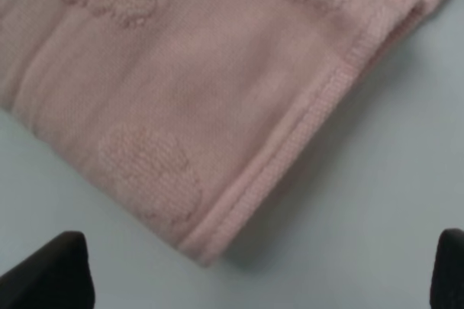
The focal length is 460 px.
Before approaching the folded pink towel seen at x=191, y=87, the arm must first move 1.9 centimeters to the left and 2.8 centimeters up.
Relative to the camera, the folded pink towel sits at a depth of 15.0 centimeters.
